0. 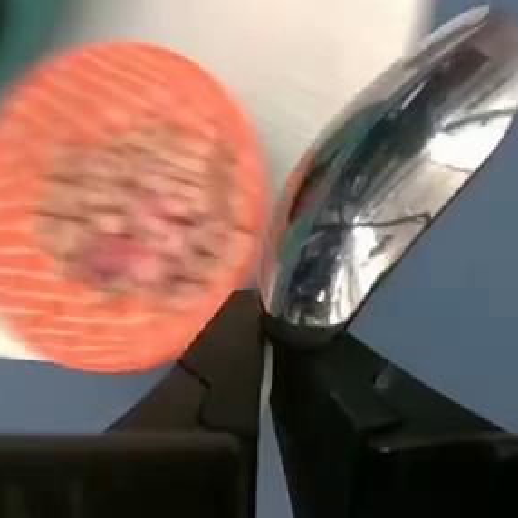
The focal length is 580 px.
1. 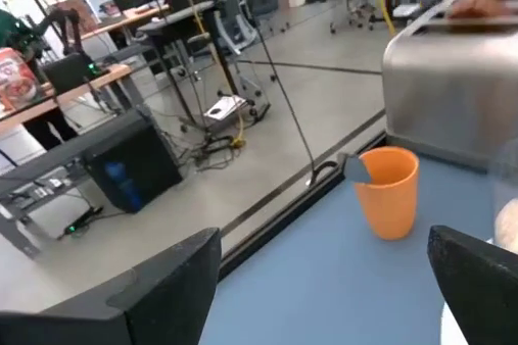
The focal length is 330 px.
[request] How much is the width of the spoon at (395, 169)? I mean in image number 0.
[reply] 20 millimeters
